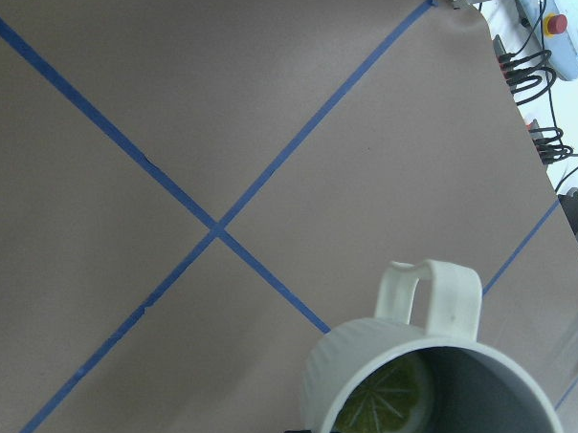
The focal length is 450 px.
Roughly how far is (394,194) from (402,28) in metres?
0.189

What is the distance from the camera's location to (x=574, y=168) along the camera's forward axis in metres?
0.873

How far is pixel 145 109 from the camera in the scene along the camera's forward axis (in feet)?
1.283

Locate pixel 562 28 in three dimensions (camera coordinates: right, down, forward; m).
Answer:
(0.427, -0.295, 0.696)

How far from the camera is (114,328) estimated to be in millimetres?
424

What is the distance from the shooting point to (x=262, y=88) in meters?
0.437

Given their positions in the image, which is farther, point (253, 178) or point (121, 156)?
point (253, 178)

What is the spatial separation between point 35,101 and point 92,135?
4.8 centimetres

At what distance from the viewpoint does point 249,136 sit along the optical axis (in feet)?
1.449

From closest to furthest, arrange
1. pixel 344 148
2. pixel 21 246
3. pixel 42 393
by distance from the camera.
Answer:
pixel 21 246 < pixel 42 393 < pixel 344 148

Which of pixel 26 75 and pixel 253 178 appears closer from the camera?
pixel 26 75

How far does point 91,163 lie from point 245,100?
15.3cm

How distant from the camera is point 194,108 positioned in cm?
41.1

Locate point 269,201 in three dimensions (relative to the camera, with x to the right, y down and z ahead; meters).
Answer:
(-0.021, -0.016, 0.470)

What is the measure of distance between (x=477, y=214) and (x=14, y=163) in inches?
21.91

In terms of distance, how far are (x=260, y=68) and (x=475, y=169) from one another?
13.27 inches

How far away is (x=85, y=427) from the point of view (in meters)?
0.434

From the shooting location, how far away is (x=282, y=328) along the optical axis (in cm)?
51.7

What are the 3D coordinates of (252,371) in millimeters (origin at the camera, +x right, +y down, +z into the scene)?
(-42, 178, 511)

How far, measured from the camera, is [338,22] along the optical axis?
457mm

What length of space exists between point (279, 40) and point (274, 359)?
35.1 cm

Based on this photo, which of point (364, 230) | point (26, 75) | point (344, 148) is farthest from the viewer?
point (364, 230)

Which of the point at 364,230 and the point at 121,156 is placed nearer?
the point at 121,156
